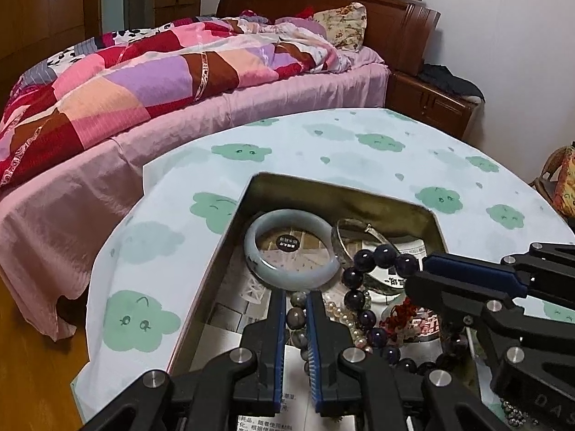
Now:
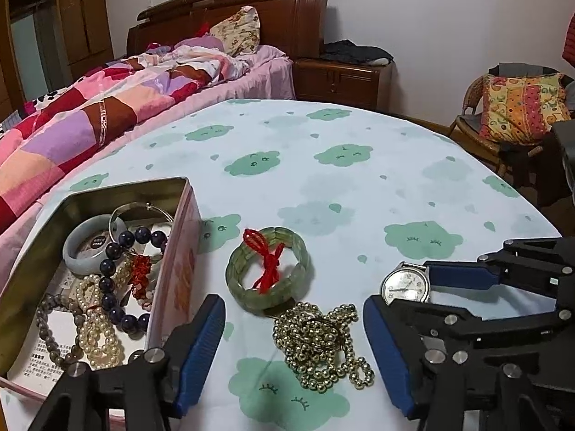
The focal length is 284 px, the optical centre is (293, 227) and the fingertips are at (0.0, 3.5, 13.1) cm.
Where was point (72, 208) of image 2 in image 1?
[258, 191]
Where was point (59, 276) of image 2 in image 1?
[235, 280]
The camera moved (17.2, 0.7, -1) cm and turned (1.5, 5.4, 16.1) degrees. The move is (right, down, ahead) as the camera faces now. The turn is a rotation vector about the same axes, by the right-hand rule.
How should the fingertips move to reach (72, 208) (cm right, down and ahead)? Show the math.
Same point in image 1: (258, 191)
Lens distortion: too large to triangulate
Depth by eye ≈ 22.3 cm
Right of the camera ≈ -22.5 cm
Down from the camera ≈ -1.9 cm
From the fingertips = (right, down, depth) - fingertips = (-22.5, -1.9, 22.3) - (0.0, 3.5, 13.1) = (-22.5, -5.4, 9.2) cm
Between the fingers? no
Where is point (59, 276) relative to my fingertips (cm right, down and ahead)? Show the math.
Same point in image 1: (235, 280)
Lens distortion: too large to triangulate
Depth by eye ≈ 19.3 cm
Right of the camera ≈ -21.7 cm
Down from the camera ≈ 4.6 cm
From the fingertips = (right, down, depth) - fingertips = (-21.7, 4.6, 19.3) - (0.0, 3.5, 13.1) = (-21.7, 1.1, 6.2) cm
Between the fingers? no
